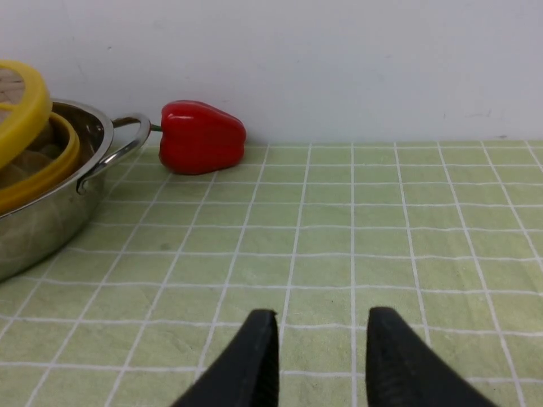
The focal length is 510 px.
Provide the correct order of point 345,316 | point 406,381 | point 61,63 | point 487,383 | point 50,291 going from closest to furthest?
point 406,381, point 487,383, point 345,316, point 50,291, point 61,63

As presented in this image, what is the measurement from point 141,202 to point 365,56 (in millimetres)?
252

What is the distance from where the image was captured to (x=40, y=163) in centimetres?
41.3

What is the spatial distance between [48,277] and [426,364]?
36.5cm

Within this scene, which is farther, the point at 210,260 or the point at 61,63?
the point at 61,63

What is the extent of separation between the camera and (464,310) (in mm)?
320

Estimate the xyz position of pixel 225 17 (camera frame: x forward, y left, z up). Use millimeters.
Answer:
(490, 43, 174)

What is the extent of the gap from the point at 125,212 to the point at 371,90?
0.861 feet

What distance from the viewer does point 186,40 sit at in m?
0.510

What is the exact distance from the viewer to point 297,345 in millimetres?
311

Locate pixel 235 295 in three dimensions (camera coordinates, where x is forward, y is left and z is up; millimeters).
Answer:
(358, 25, -64)

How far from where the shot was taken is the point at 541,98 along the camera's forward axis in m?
0.482

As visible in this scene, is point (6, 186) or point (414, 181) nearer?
point (6, 186)

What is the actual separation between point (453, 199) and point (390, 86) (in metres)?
0.138

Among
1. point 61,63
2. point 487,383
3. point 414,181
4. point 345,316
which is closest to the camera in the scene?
point 487,383

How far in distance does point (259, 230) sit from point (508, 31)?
0.285 meters

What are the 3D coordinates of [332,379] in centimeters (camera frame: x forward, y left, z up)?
(28.7, -3.5, -9.9)

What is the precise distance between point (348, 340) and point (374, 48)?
0.292 metres

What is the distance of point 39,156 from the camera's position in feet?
1.372

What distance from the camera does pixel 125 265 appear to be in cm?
40.0

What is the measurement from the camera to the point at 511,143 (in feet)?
1.652

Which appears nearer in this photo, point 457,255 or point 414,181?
point 457,255

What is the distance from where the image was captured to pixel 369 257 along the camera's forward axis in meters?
0.378
